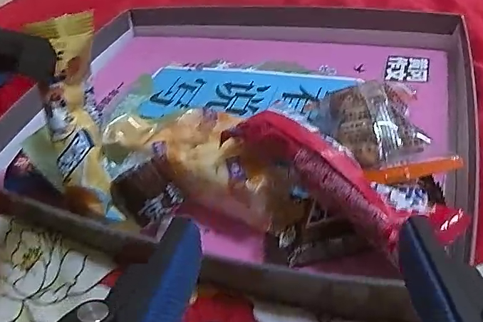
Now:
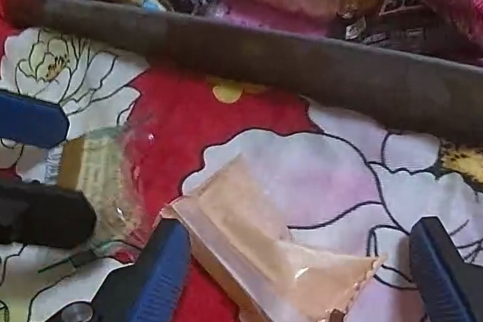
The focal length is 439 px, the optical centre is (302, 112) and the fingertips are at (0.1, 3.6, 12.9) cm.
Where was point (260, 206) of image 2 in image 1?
out of view
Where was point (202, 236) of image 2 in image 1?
out of view
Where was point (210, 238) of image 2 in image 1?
out of view
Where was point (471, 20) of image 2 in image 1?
[378, 239]
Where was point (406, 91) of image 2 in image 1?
[330, 296]
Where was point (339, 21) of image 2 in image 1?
[272, 236]
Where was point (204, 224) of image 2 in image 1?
out of view
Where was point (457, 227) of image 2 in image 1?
out of view
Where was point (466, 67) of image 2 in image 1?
[377, 281]
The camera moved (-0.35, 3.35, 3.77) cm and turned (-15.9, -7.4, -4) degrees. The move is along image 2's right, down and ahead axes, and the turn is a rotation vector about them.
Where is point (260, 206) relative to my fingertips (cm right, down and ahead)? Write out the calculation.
Same point in image 1: out of view, so can't triangulate
Estimated depth ≈ 13.0 cm
Right of the camera = (x − centre x) × depth ÷ focal length = (260 − 302) × 13.0 ÷ 439 = -1.2 cm
Down from the camera = (y − centre y) × depth ÷ focal length = (206 − 112) × 13.0 ÷ 439 = 2.8 cm
From the fingertips = (right, down, depth) − fingertips = (-1.2, 2.8, 13.0) − (0.1, 3.6, 12.9) = (-1.3, -0.8, 0.1) cm
Between the fingers? yes
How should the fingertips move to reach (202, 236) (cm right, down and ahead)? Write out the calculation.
Same point in image 1: out of view, so can't triangulate
Estimated depth ≈ 11.5 cm
Right of the camera ≈ -2.7 cm
Down from the camera ≈ 3.4 cm
From the fingertips = (right, down, depth) − fingertips = (-2.7, 3.4, 11.5) − (0.1, 3.6, 12.9) = (-2.8, -0.2, -1.4) cm
Between the fingers? maybe
